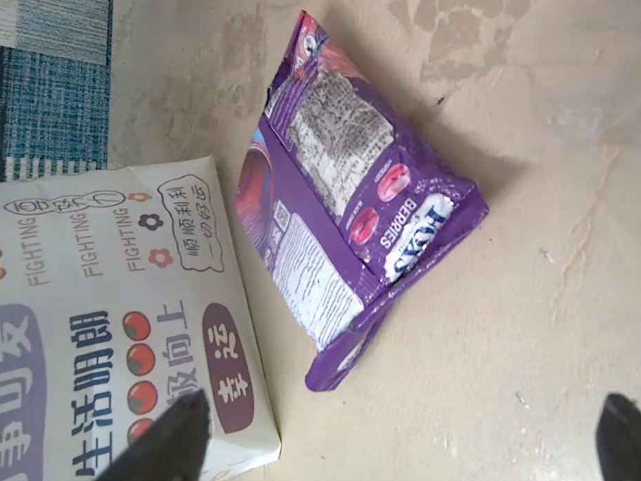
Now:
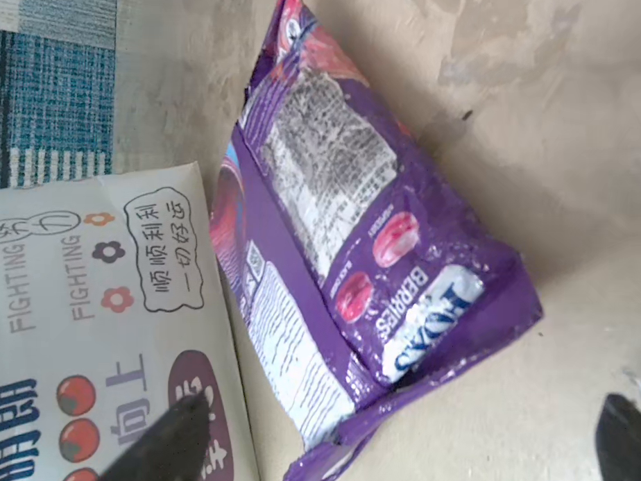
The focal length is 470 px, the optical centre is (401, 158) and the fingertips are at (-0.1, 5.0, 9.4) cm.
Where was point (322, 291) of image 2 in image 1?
[339, 227]
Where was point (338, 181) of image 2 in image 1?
[351, 147]
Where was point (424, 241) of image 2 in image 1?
[414, 181]
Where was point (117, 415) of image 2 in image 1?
[167, 344]
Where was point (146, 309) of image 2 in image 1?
[182, 267]
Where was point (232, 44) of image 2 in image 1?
[244, 57]
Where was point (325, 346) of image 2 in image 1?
[342, 265]
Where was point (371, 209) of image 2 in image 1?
[376, 164]
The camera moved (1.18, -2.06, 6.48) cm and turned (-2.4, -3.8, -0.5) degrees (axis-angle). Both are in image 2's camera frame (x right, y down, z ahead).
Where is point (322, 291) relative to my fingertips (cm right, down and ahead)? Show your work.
In image 1: (339, 227)
Lens distortion: small
Corrected for the turn = (339, 227) rotated by (2.4, 3.8, 0.5) degrees = (370, 206)
Shift in y = 206 - 291 = -85 px
Pixels from centre = 206 - 158 = 48 px
Depth = (focal length * move down - pixels from centre * move ahead) / shift = (470 * (-2.06) - 48 * 6.48) / (-85) = (-968.2 - 311.04) / (-85) = -1279.24 / (-85) = 15.0 cm
Right of the camera: about -2.5 cm
Down from the camera: about 4.0 cm
From the fingertips = (right, down, depth) - fingertips = (-2.5, 4.0, 15.0) - (-0.1, 5.0, 9.4) = (-2.4, -1.0, 5.6) cm
Between the fingers? no
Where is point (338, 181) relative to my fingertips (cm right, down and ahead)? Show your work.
In image 1: (351, 147)
Lens distortion: small
Corrected for the turn = (351, 147) rotated by (2.4, 3.8, 0.5) degrees = (382, 127)
Shift in y = 127 - 181 = -54 px
Pixels from centre = 127 - 158 = -31 px
Depth = (focal length * move down - pixels from centre * move ahead) / shift = (470 * (-2.06) - (-31) * 6.48) / (-54) = (-968.2 - (-200.88)) / (-54) = -767.32 / (-54) = 14.2 cm
Right of the camera = (x - centre x) * depth / focal length = (338 - 401) * 14.2 / 470 = -1.9 cm
Down from the camera = (y - centre y) * depth / focal length = (181 - 158) * 14.2 / 470 = 0.7 cm
From the fingertips = (right, down, depth) - fingertips = (-1.9, 0.7, 14.2) - (-0.1, 5.0, 9.4) = (-1.8, -4.3, 4.8) cm
Between the fingers? no
